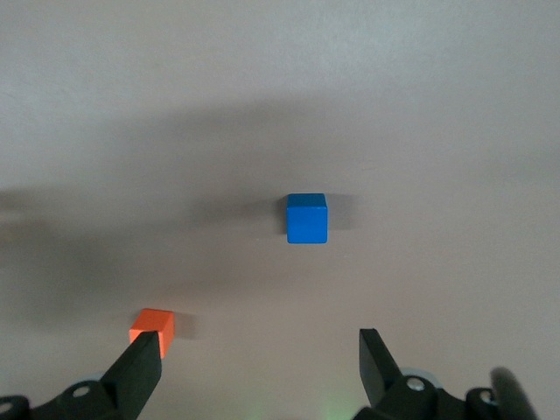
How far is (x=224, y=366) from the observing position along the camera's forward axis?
1.871 ft

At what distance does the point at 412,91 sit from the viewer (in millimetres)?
394

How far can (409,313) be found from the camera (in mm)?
511

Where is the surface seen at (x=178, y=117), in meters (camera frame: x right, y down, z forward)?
(-0.129, -0.117, 0.420)

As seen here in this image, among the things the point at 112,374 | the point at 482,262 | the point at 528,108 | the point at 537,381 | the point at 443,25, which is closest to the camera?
the point at 112,374

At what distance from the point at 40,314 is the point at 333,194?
511mm

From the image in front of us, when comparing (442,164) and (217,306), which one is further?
(217,306)

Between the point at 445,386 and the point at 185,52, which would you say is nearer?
the point at 185,52

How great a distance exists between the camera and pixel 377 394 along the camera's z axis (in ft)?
0.41

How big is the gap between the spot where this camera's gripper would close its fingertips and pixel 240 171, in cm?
30.3

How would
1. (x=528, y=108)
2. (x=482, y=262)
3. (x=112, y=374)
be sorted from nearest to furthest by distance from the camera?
1. (x=112, y=374)
2. (x=528, y=108)
3. (x=482, y=262)

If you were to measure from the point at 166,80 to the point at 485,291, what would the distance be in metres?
0.52

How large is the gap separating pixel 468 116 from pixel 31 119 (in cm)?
54.5

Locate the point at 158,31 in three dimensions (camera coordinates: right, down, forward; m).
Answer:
(-0.141, -0.206, 0.384)

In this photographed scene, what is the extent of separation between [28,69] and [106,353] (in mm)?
446

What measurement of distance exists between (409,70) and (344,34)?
0.278 ft

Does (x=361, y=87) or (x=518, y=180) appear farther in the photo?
(x=518, y=180)

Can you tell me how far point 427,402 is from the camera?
0.316ft

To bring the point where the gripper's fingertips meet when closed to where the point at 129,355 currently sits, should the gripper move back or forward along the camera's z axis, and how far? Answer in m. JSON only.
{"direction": "back", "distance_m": 0.039}

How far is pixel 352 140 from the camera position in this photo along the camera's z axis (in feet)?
1.38

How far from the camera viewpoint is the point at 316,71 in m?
0.39

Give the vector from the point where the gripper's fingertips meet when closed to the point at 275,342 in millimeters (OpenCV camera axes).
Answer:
(0, 152, 381)

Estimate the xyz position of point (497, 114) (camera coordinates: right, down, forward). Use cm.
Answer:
(25.6, -11.6, 39.9)

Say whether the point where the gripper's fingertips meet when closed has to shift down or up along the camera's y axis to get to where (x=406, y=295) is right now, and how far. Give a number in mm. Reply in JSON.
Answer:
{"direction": "down", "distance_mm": 64}

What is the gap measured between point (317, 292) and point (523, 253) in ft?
0.96

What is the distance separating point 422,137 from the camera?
41.4cm

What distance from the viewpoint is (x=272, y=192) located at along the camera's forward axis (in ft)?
1.48
